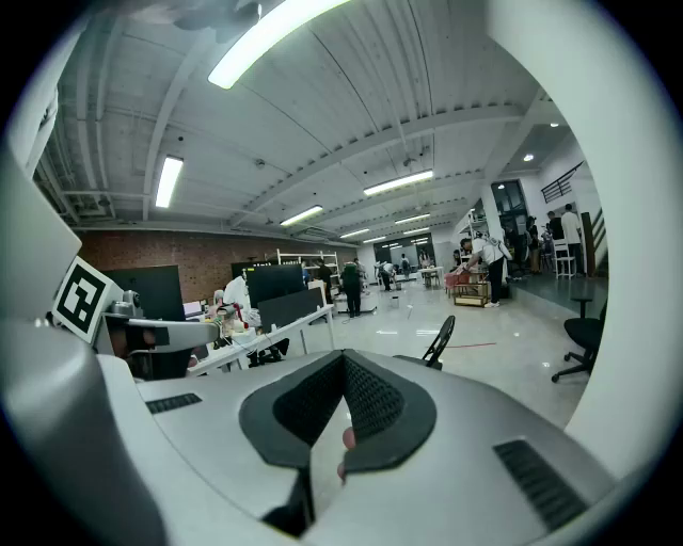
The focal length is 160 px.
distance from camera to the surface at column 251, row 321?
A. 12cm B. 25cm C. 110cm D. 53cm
C.
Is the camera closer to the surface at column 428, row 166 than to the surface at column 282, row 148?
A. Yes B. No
B.
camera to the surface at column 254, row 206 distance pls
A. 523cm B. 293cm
B.
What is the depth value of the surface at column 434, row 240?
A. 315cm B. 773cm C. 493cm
C.
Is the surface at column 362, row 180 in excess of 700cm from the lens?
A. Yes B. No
B.
